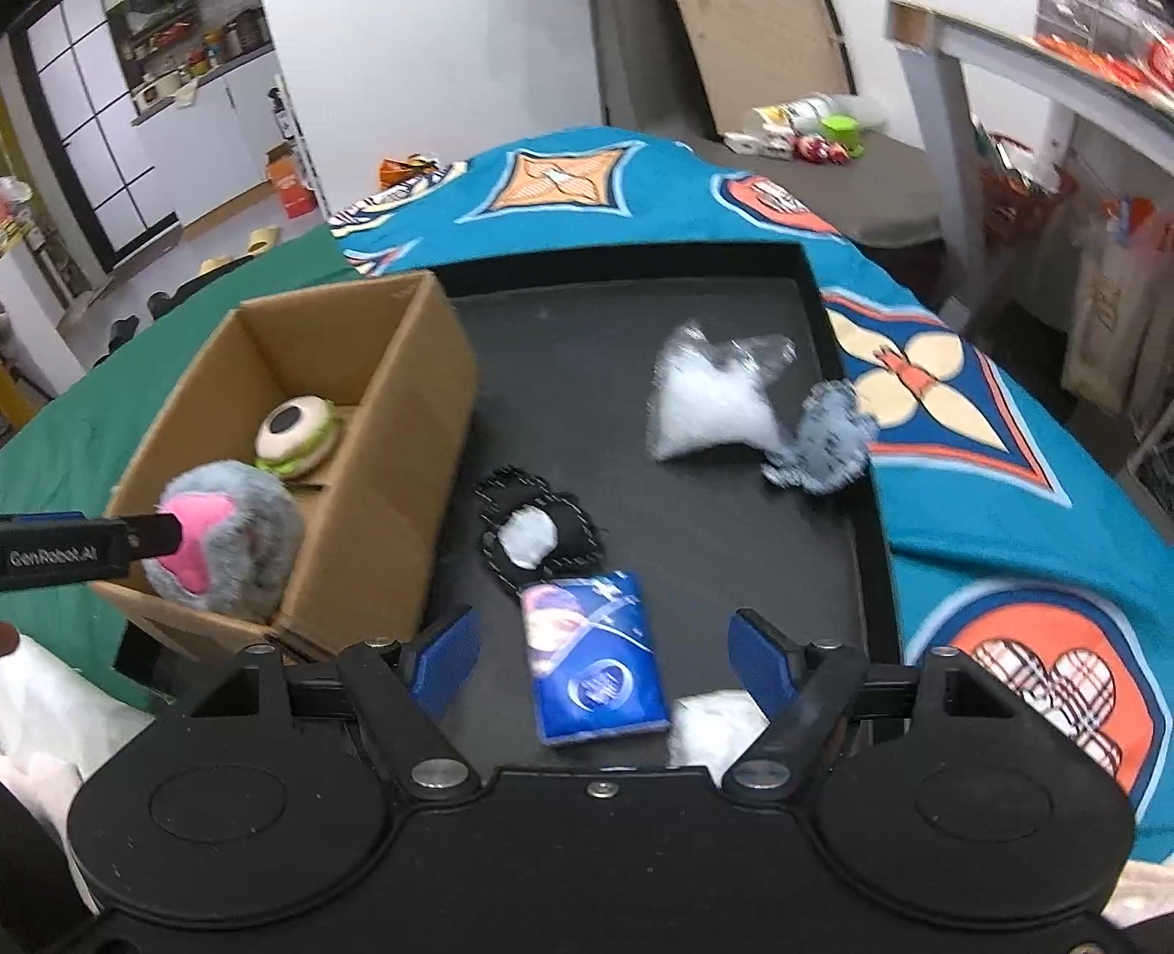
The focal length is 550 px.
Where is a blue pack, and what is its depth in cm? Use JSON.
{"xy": [593, 656], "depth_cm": 22.2}
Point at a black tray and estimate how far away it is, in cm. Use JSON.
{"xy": [661, 315], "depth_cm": 37.3}
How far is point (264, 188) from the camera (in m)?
2.03
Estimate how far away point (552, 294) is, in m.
0.40
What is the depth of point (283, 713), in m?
0.07
